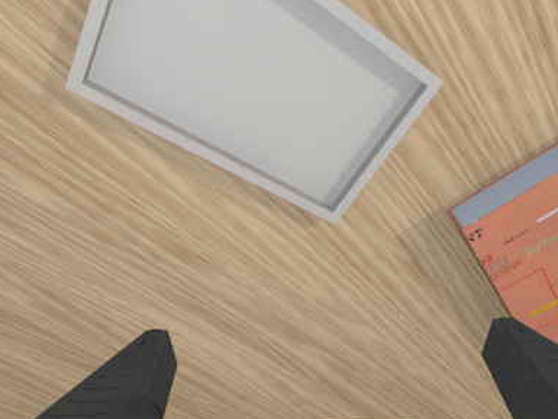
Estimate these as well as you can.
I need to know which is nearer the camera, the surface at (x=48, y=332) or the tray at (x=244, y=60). the tray at (x=244, y=60)
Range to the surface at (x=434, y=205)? 12.9 inches
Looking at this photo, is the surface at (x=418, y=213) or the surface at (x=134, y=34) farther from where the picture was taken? the surface at (x=418, y=213)
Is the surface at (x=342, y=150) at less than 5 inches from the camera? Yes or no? no
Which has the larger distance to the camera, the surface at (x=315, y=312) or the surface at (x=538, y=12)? the surface at (x=315, y=312)
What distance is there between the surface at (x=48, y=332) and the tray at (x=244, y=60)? 11.3 inches
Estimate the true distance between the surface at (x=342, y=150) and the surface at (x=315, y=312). 6.3 inches
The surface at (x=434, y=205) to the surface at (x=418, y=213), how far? 0.5 inches
